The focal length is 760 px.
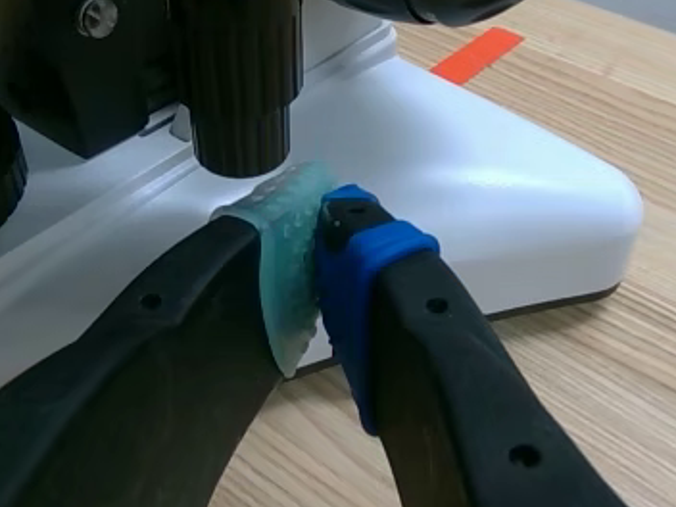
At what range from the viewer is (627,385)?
23.0cm

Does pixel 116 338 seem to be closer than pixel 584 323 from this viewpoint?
Yes

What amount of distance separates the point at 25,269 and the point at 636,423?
0.172 m

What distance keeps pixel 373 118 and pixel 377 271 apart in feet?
0.445

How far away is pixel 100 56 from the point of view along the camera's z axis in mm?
174

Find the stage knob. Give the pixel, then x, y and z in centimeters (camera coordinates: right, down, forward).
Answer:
(237, 31), at (-1.9, -4.1, 13.9)

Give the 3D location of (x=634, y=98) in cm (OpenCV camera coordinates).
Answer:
(14.2, -7.4, 34.8)

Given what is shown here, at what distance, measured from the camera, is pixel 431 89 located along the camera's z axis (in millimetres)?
244

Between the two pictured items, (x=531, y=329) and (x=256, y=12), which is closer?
(x=256, y=12)

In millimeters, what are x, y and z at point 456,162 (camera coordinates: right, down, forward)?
(36, -28, 226)

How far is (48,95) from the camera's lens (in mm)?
179

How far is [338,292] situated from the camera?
11.3 centimetres

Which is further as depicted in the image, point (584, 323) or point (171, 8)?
point (584, 323)

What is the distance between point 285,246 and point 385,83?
5.36 inches

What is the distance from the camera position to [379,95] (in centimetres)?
23.5

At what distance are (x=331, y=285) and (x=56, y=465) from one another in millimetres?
55

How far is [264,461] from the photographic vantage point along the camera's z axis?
0.698ft

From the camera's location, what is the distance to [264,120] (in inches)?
6.16
